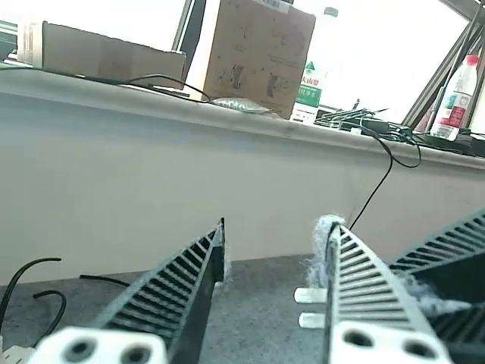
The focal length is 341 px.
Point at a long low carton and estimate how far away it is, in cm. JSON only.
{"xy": [99, 54], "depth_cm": 40.2}
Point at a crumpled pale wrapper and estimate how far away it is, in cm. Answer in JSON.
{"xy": [239, 105], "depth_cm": 51.5}
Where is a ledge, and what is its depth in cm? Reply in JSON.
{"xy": [74, 82], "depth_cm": 40.2}
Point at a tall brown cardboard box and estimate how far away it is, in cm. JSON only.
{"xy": [254, 49], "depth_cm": 50.0}
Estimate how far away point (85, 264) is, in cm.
41.7
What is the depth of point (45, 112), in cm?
40.4
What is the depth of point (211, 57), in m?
0.472
